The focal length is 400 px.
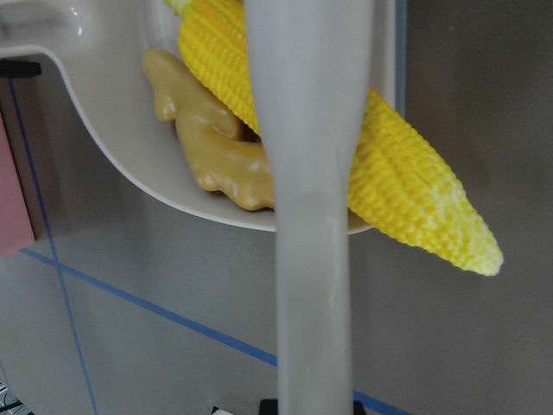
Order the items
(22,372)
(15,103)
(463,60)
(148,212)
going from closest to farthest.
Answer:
(463,60)
(148,212)
(15,103)
(22,372)

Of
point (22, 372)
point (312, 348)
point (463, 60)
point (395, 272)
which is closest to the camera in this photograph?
point (312, 348)

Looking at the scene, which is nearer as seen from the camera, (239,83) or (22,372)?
(239,83)

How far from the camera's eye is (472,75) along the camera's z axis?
17.5 centimetres

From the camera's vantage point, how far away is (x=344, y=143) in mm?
130

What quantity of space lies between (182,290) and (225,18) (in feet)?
0.812

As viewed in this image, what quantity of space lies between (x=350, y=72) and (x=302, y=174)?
0.036m

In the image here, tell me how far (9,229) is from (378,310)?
1.541 ft

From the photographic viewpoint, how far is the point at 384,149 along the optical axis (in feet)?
0.509

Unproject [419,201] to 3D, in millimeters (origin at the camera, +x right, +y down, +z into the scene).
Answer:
(54, -2, 151)

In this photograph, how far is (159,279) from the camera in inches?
14.83

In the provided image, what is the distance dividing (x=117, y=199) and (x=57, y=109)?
0.113m

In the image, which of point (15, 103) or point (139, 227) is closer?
point (139, 227)

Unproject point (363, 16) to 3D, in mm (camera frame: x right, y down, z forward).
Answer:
(28, -61, 129)

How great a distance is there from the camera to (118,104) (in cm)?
24.0

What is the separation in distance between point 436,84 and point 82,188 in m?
0.360

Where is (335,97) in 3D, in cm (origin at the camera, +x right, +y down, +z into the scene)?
(1.8, -3.5, 12.7)

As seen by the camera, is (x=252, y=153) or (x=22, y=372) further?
(x=22, y=372)

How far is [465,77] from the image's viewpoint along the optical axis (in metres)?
0.177

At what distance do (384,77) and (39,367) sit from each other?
771mm

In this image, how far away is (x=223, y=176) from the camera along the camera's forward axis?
0.204 meters

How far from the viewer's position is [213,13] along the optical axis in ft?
0.612

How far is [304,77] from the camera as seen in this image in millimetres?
126
